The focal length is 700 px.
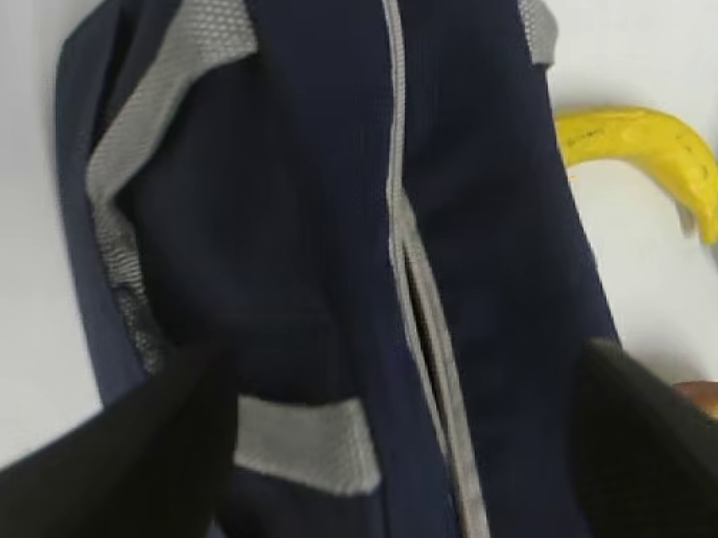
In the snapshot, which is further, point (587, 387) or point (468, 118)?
point (468, 118)

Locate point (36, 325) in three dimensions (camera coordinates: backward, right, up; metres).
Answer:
(-0.345, -0.151, -0.026)

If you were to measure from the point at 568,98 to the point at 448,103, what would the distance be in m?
0.298

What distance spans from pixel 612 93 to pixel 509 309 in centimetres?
33.4

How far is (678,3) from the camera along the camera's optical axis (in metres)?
0.486

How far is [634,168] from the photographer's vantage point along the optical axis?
0.458 m

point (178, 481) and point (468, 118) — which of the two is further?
point (468, 118)

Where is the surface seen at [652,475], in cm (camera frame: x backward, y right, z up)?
(-8.9, 3.7, -2.6)

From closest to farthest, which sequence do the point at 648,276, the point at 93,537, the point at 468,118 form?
1. the point at 93,537
2. the point at 468,118
3. the point at 648,276

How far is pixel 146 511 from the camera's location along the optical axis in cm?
8.4

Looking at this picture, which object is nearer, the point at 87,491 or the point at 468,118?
the point at 87,491

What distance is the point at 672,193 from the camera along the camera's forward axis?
1.473ft

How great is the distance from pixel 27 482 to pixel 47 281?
0.975 feet

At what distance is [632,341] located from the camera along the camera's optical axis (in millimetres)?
450

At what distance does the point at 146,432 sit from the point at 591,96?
16.86 inches

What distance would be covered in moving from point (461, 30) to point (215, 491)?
12.8cm

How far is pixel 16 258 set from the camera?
345mm

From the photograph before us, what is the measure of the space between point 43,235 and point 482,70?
0.824 feet

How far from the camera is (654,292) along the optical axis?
45.9cm

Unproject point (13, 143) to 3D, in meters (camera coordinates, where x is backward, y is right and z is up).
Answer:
(-0.348, -0.166, 0.061)

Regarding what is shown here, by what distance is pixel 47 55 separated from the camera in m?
0.357

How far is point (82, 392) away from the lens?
13.74 inches

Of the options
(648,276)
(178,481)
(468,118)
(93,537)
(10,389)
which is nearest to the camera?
(93,537)
